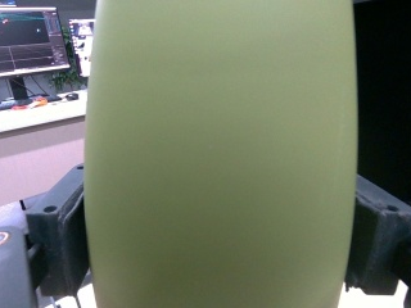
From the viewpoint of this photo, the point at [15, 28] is 57.1 inches away.
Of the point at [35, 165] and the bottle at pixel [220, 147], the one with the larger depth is the point at [35, 165].
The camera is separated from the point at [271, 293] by 2.5 inches.
